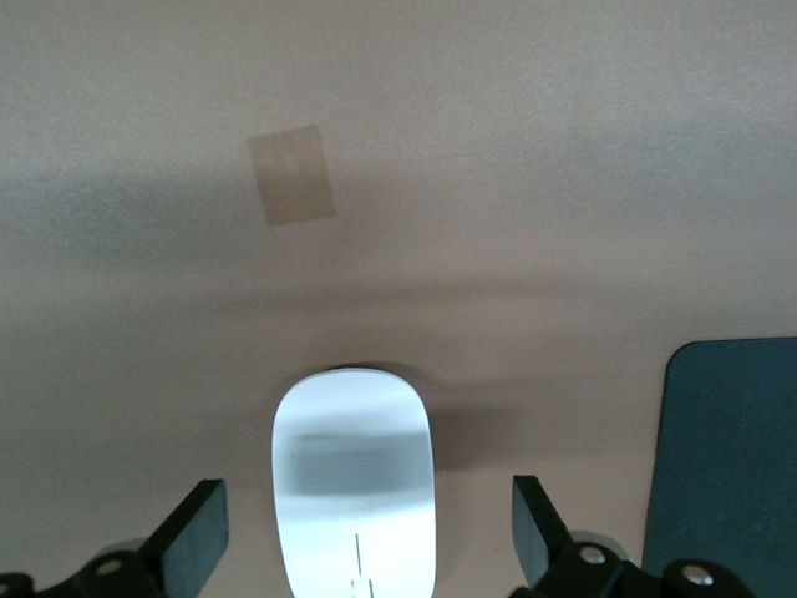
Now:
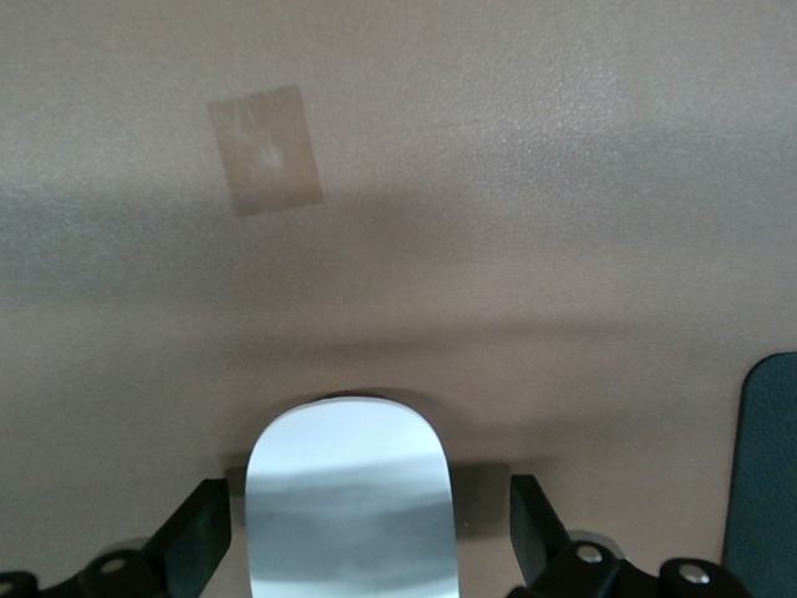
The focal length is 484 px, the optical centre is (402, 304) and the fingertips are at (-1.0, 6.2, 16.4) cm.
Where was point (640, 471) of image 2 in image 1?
[583, 428]
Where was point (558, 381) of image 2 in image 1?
[518, 349]
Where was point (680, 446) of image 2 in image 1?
[616, 411]
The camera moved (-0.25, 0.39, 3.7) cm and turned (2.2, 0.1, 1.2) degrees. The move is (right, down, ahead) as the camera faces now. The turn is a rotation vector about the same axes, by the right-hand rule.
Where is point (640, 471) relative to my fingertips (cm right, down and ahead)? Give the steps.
Same point in image 1: (583, 428)
Lens distortion: small
With the camera's turn undone = (583, 428) rotated by (-2.2, -0.1, -1.2) degrees = (587, 444)
Parallax in x = 587 - 640 = -53 px
Pixels from centre = 587 - 402 = 185 px
Depth = (focal length × move right - pixels from centre × move ahead) / parallax = (484 × (-0.25) - 185 × 3.7) / (-53) = (-121 - 684.5) / (-53) = -805.5 / (-53) = 15.2 cm
Right of the camera = (x - centre x) × depth / focal length = (640 - 402) × 15.2 / 484 = 7.5 cm
Down from the camera = (y - centre y) × depth / focal length = (471 - 304) × 15.2 / 484 = 5.2 cm
Offset = (right, down, depth) - fingertips = (7.5, 5.2, 15.2) - (-1.0, 6.2, 16.4) = (8.5, -1.0, -1.2) cm
If I closed now, would that point be between the fingertips? no
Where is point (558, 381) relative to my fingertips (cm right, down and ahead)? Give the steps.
Same point in image 1: (518, 349)
Lens distortion: small
With the camera's turn undone = (518, 349) rotated by (-2.2, -0.1, -1.2) degrees = (519, 365)
Parallax in x = 519 - 558 = -39 px
Pixels from centre = 519 - 402 = 117 px
Depth = (focal length × move right - pixels from centre × move ahead) / parallax = (484 × (-0.25) - 117 × 3.7) / (-39) = (-121 - 432.9) / (-39) = -553.9 / (-39) = 14.2 cm
Right of the camera = (x - centre x) × depth / focal length = (558 - 402) × 14.2 / 484 = 4.6 cm
Down from the camera = (y - centre y) × depth / focal length = (381 - 304) × 14.2 / 484 = 2.3 cm
Offset = (right, down, depth) - fingertips = (4.6, 2.3, 14.2) - (-1.0, 6.2, 16.4) = (5.6, -3.9, -2.2) cm
If I closed now, would that point be between the fingertips? no
